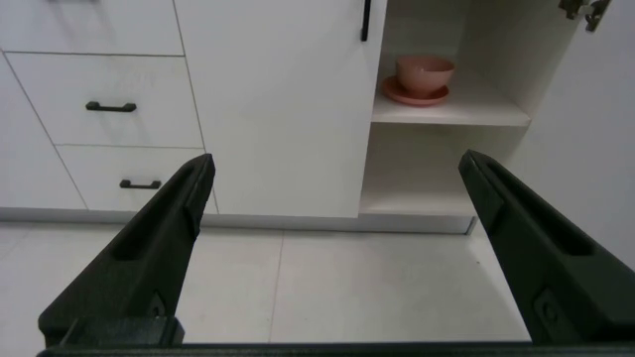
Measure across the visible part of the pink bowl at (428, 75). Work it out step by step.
Real span ≈ 12.7 cm
Edge pixels: (397, 75), (450, 75)
Apparent span = 450 - 397 = 53 px
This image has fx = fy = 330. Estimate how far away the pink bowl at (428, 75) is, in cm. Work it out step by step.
Depth = focal length × real span / apparent span = 330 × 12.7 / 53 = 79.1 cm
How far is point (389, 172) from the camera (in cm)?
103.9
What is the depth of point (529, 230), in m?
0.09
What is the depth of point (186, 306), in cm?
79.6
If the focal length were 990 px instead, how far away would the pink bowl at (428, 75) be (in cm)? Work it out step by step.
Depth = focal length × real span / apparent span = 990 × 12.7 / 53 = 237.2 cm
